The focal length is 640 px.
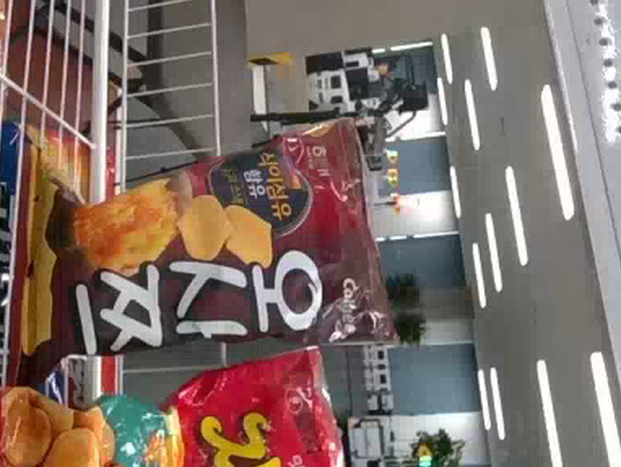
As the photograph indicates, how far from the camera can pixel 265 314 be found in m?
0.39

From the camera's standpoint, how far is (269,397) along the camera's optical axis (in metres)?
0.41

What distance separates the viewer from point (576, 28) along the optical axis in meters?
0.44

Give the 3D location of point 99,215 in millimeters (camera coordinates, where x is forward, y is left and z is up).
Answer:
(359, 121, 10)

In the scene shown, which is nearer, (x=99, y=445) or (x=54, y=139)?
(x=99, y=445)

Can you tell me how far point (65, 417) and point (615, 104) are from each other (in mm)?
382

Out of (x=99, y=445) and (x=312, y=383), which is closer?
(x=99, y=445)

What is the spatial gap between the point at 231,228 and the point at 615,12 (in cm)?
29.6

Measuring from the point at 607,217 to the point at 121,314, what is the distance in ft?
0.98

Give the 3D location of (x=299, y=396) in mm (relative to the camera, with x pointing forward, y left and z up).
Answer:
(421, 8, -104)

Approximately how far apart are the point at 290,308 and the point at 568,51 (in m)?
0.25

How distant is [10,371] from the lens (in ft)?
1.19

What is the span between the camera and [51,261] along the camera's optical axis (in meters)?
0.36

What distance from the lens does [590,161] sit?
41.9 cm

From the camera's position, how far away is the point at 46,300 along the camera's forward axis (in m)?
0.36

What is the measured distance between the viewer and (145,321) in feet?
1.20

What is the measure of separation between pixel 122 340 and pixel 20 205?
0.359 ft

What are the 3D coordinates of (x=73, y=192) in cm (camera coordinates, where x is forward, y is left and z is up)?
(38.5, 14.7, 2.5)

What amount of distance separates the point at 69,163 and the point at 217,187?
130 millimetres

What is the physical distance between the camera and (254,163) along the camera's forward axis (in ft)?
1.36
